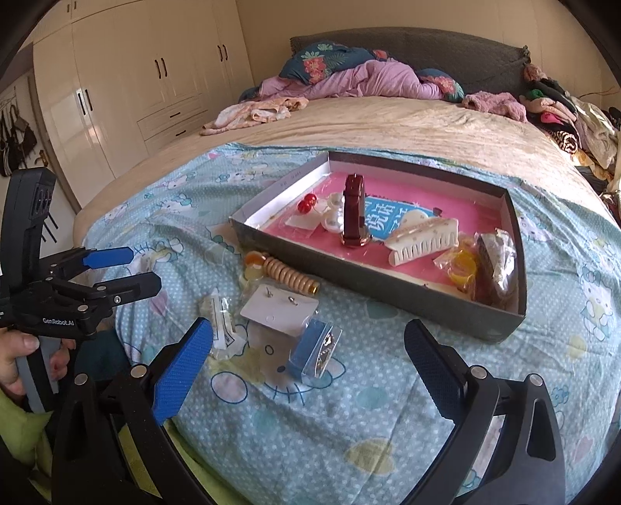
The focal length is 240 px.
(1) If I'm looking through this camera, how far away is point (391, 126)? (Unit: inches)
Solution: Roughly 23.8 inches.
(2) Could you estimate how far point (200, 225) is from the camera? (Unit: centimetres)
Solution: Roughly 31.9 centimetres.
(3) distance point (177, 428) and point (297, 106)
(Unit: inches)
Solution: Roughly 49.5 inches.
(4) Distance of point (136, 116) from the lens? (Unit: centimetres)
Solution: Roughly 138.1 centimetres.
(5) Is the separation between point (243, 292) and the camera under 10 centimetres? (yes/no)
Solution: No.
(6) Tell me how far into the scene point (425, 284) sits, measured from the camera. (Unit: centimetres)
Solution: Roughly 19.6 centimetres.
